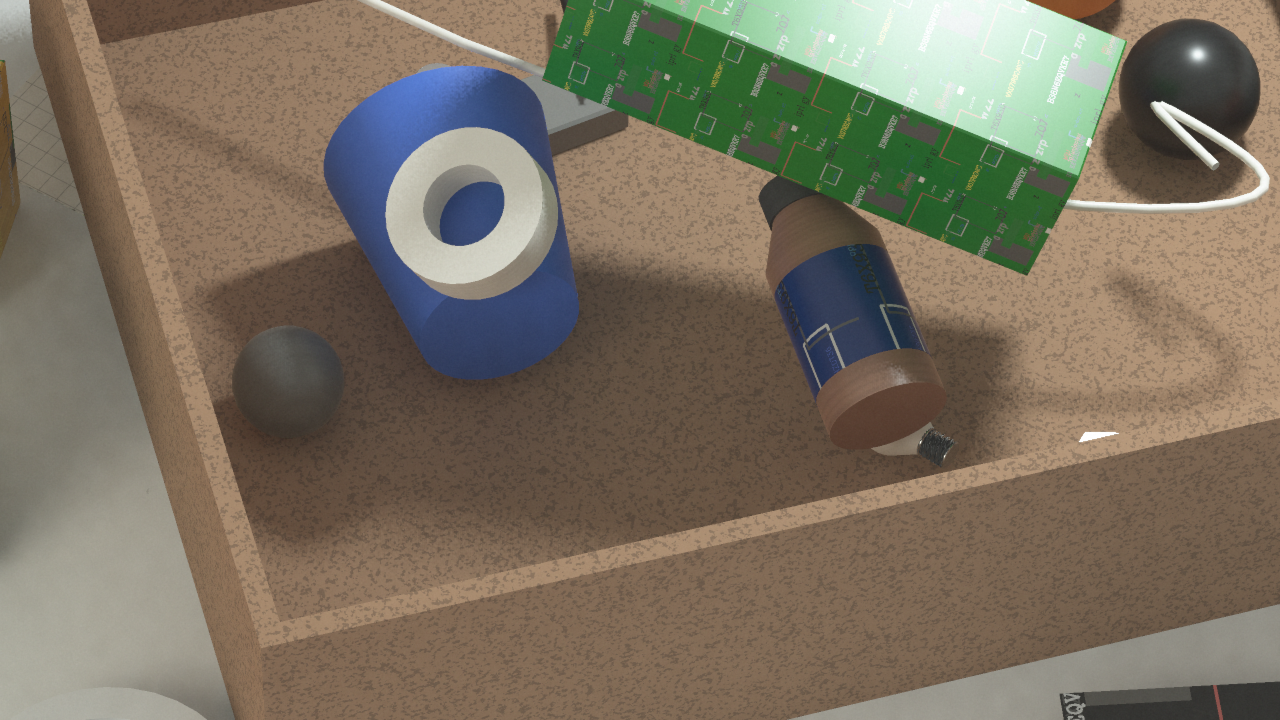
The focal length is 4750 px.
1. Determine the distance from the ball located at (1190,84) to the cup located at (465,218). (Unit: feet) Round it. Digits only.
1
2. Determine the distance from the point at (505,617) to the point at (72,261). (Unit: feet) Round it. Digits only.
1
3. Determine the distance from the point at (130,618) to the point at (1277,71). (Unit: feet) Round it. Digits only.
2
